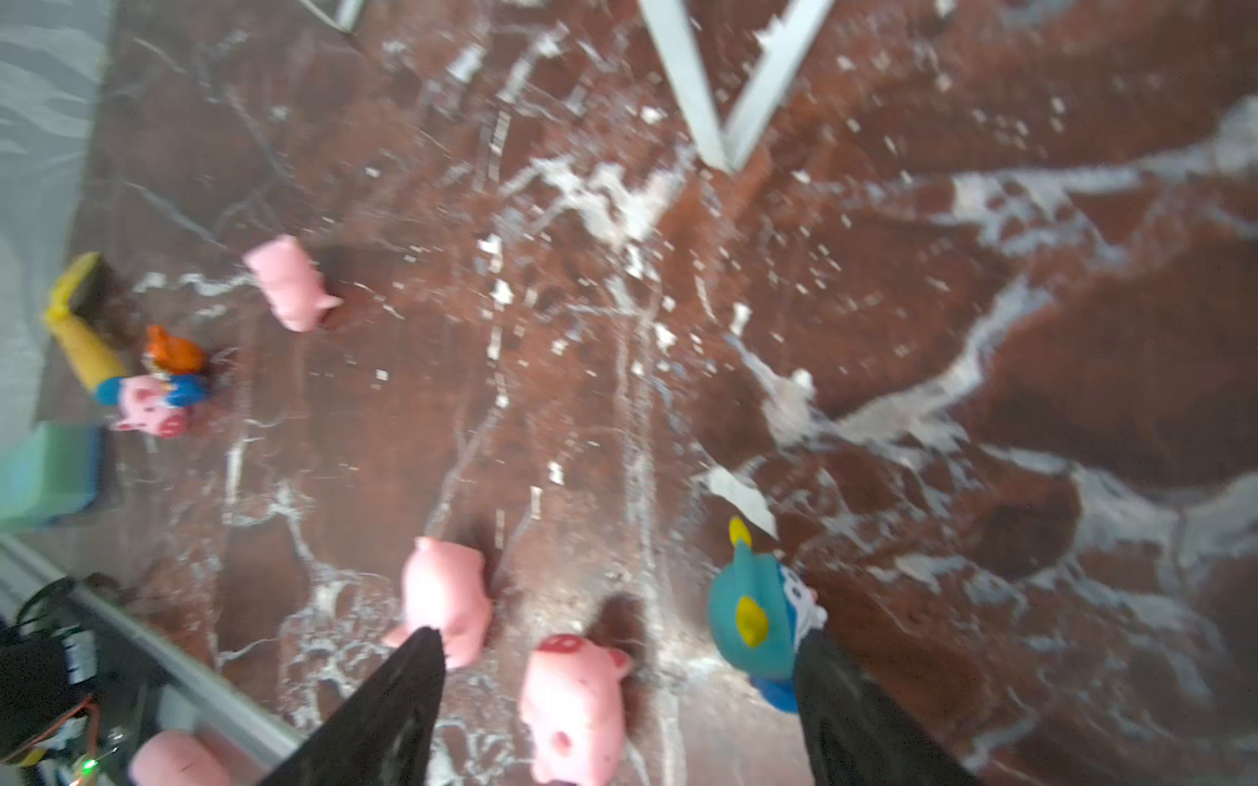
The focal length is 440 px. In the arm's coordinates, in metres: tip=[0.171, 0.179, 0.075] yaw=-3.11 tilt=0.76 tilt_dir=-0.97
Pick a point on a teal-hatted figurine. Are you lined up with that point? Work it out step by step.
Teal-hatted figurine: pixel (756, 614)
Spot straight below the gripper: (696, 578)
Gap right in the image ≈ 0.026 m
Gap up in the image ≈ 0.002 m
Image right, in the arm's axes = (cos(yaw), sin(yaw)) = (cos(-3.11), sin(-3.11)) = (-1.000, -0.032)
Image up, in the arm's axes = (-sin(yaw), cos(yaw)) = (0.032, -1.000)
Move = gap right × image right + gap up × image up = 0.026 × (-1.000, -0.032) + 0.002 × (0.032, -1.000) = (-0.026, -0.003) m
New position = tip + move = (0.171, 0.179) + (-0.026, -0.003) = (0.145, 0.176) m
Length of the move = √((-0.026)² + (-0.003)²) = 0.026 m
Lined up (within 0.02 m)? 0.026 ≥ 0.02, so no
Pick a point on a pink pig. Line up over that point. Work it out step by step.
Pink pig: pixel (574, 700)
Spot straight below the gripper: (696, 578)
Gap right in the image ≈ -0.033 m
Gap up in the image ≈ -0.032 m
Image right, in the arm's axes = (cos(yaw), sin(yaw)) = (cos(-3.11), sin(-3.11)) = (-1.000, -0.032)
Image up, in the arm's axes = (-sin(yaw), cos(yaw)) = (0.032, -1.000)
Move = gap right × image right + gap up × image up = -0.033 × (-1.000, -0.032) + (-0.032) × (0.032, -1.000) = (0.032, 0.033) m
New position = tip + move = (0.171, 0.179) + (0.032, 0.033) = (0.203, 0.212) m
Length of the move = √(0.032² + 0.033²) = 0.046 m
Lined up before the move (within 0.02 m)? 0.046 ≥ 0.02, so no
